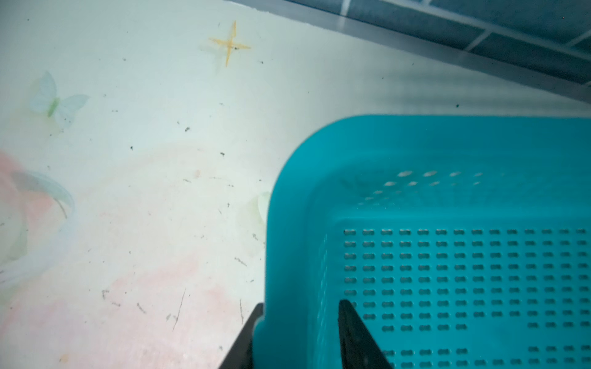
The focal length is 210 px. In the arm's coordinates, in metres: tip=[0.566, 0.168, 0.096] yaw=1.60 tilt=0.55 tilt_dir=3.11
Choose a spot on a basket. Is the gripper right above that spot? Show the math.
Basket: at (415, 134)
Going straight down, the gripper lands at: (294, 263)
Gap right in the image ~ 0.040 m
Gap up in the image ~ 0.067 m
Image right, in the arm's axes = (cos(yaw), sin(yaw)) = (cos(1.60), sin(1.60)) = (-0.029, 1.000)
Image up, in the arm's axes = (-sin(yaw), cos(yaw)) = (-1.000, -0.029)
Move = gap right * image right + gap up * image up = 0.040 * (-0.029, 1.000) + 0.067 * (-1.000, -0.029) = (-0.068, 0.038) m
Target = tip + move = (0.566, 0.168) + (-0.068, 0.038) = (0.498, 0.206) m
Length of the move = sqrt((-0.068)**2 + 0.038**2) = 0.078 m
Lined up (within 0.02 m)? 0.078 >= 0.02, so no
